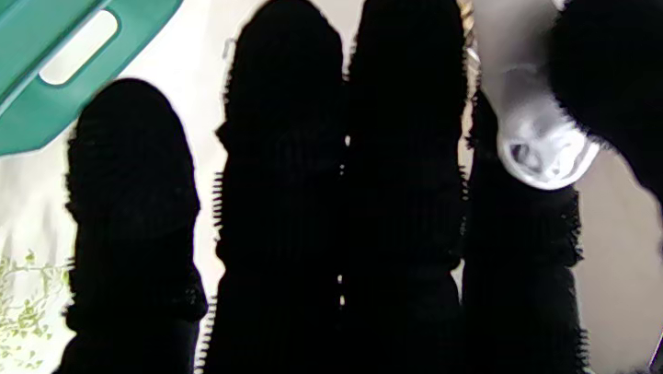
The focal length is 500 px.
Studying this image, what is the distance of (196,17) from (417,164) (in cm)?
60.5

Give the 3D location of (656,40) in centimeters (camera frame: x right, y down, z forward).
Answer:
(4.4, -2.0, 6.2)

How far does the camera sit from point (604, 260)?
2.763 ft

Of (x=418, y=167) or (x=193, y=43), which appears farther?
(x=193, y=43)

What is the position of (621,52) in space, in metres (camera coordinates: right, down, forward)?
(0.041, -0.019, 0.065)

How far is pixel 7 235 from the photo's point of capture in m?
0.572

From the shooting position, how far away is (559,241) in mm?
98

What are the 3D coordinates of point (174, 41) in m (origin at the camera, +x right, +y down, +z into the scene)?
(-0.188, -0.177, 0.621)

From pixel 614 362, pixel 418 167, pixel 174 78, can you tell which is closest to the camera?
pixel 418 167

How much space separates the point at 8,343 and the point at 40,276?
70mm

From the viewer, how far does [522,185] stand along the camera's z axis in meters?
0.099

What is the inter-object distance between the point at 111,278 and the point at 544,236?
0.278ft

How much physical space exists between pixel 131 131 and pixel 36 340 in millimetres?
589

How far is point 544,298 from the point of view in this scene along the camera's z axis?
95 mm

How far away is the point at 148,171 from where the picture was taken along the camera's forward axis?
100mm

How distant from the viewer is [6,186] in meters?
0.569

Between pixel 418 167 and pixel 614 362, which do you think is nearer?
pixel 418 167

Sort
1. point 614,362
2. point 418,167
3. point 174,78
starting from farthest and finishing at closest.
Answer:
1. point 614,362
2. point 174,78
3. point 418,167

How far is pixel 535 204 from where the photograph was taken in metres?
0.098

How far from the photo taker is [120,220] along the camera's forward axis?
101 mm

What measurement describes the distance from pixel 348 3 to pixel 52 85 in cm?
38.4
